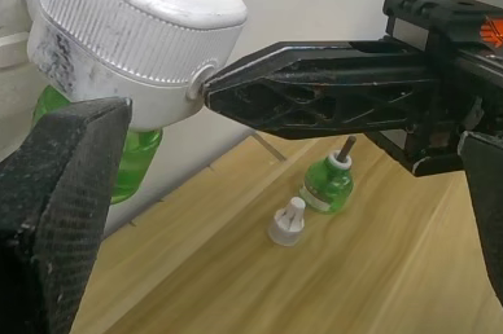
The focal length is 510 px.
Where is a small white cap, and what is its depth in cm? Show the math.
Position in the image: (288, 222)
Edge pixels: (279, 243), (299, 198)
Apparent span = √((299 - 279)² + (243 - 198)²) = 49 px
Actual span ≈ 4.0 cm
Depth = focal length · actual span / apparent span = 510 · 4.0 / 49 = 41.6 cm
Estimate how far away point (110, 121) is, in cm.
9.0
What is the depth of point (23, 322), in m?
0.064
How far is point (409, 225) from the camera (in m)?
0.451
